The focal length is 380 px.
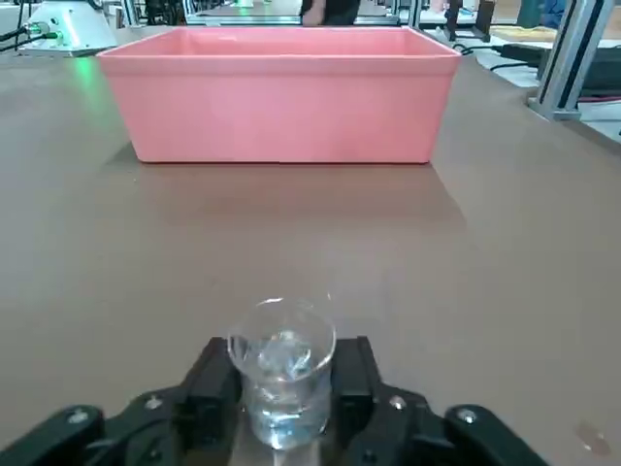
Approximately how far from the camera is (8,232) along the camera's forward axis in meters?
0.279

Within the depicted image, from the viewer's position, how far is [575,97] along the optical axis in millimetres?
516

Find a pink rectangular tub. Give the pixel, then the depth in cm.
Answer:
[281,107], 34.2 cm

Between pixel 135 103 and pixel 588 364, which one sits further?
pixel 135 103

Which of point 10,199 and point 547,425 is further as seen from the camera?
point 10,199

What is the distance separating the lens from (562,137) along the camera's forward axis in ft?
1.501

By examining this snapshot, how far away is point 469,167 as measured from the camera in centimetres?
37.9

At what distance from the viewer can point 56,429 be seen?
0.087 m

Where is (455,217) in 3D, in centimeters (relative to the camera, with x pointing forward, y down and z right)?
(29.8, -1.5, 11.3)

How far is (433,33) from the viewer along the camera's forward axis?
1.394 meters

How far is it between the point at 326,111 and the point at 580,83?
398mm

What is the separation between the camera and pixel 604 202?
32.0cm

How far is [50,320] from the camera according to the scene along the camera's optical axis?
0.677ft

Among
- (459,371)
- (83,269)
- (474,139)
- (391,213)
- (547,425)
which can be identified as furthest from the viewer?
(474,139)

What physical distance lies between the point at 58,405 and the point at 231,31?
49.6 centimetres

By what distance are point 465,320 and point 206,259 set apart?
0.544 feet

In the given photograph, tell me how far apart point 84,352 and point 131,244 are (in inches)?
3.78

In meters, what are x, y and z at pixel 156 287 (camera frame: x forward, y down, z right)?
(0.229, 0.031, -0.096)
